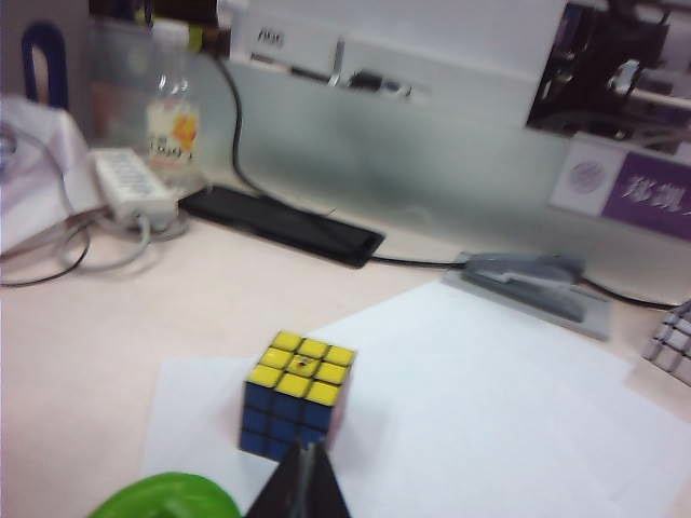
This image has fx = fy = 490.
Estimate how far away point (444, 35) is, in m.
0.699
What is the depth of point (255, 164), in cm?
72.3
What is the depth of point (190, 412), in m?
0.340
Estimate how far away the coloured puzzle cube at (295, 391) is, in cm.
30.3
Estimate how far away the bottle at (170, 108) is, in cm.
58.8
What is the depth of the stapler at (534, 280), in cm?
54.0
